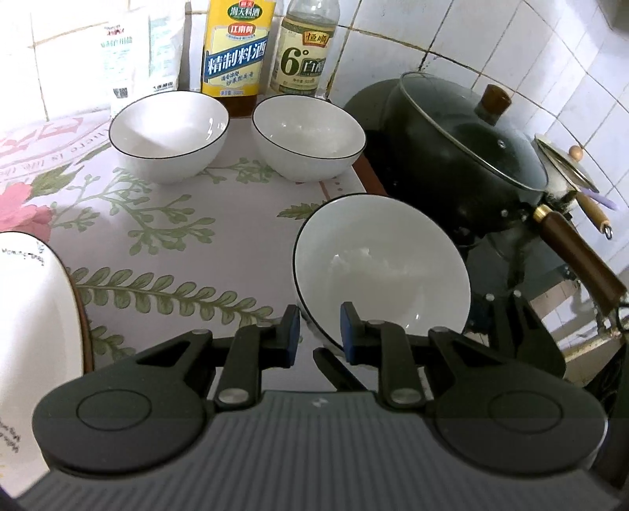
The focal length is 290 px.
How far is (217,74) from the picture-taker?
0.289 metres

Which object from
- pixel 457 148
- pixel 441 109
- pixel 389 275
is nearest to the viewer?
pixel 389 275

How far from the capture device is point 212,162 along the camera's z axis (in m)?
0.293

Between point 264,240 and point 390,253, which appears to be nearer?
point 390,253

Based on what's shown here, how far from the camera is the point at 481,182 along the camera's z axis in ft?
0.879

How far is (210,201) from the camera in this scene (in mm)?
265

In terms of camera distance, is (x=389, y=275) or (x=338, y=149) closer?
(x=389, y=275)

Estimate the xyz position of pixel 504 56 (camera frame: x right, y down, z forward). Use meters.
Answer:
(0.381, -0.381, 0.413)

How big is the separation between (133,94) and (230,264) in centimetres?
25.1

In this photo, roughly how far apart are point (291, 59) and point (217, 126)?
13.6 cm

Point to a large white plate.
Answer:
[35, 315]

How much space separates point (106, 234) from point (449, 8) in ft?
1.818

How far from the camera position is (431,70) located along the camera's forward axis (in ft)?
1.407

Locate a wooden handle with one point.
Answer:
[582, 256]

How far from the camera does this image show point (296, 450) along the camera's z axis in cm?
4.4

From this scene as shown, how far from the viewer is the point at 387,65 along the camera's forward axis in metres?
0.406

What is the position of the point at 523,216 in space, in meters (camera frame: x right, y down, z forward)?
(0.240, -0.031, 0.280)

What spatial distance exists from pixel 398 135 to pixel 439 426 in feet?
1.067

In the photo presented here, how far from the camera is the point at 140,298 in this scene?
0.195 metres

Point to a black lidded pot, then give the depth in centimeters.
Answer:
(464, 157), 26.3 centimeters
